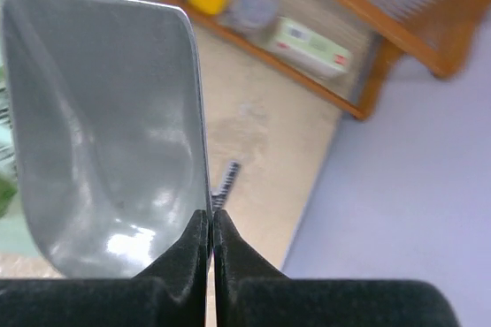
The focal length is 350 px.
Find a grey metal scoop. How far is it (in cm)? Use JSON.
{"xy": [103, 67], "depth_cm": 12.1}
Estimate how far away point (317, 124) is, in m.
0.556
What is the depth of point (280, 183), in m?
0.541
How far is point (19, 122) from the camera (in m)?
0.122
